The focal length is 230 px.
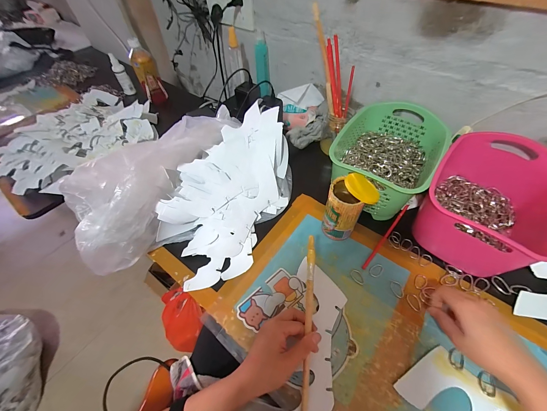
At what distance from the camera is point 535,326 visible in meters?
0.381

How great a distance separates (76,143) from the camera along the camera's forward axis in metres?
0.591

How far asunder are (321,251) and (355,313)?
122 mm

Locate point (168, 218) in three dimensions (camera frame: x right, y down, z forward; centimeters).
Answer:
(-20.0, 2.4, 45.0)

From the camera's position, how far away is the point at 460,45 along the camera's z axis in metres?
0.434

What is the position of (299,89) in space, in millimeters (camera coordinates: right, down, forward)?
(74, -332, 670)

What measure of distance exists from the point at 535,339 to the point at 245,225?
51.2 centimetres

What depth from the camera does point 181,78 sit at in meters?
1.018

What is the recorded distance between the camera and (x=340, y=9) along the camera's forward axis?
0.509 meters

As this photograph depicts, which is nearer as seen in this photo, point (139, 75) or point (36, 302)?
point (139, 75)

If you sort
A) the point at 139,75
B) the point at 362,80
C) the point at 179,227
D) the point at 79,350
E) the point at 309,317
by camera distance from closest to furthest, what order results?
the point at 309,317, the point at 179,227, the point at 362,80, the point at 139,75, the point at 79,350

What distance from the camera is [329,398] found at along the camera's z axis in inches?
12.88

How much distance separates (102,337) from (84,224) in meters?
1.078

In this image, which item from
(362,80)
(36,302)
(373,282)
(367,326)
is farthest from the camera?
(36,302)

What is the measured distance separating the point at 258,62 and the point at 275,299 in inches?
25.35

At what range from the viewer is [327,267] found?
44.2 cm

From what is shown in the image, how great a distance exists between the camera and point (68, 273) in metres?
1.231

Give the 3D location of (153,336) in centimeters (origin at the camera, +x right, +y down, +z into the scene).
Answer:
(-59.8, 65.1, 116.5)

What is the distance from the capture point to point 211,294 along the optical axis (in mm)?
418

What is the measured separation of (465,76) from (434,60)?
6.8 centimetres

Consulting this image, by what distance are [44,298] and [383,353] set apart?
156.6 cm

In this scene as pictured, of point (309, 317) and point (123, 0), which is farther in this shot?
point (123, 0)

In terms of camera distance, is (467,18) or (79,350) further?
(79,350)
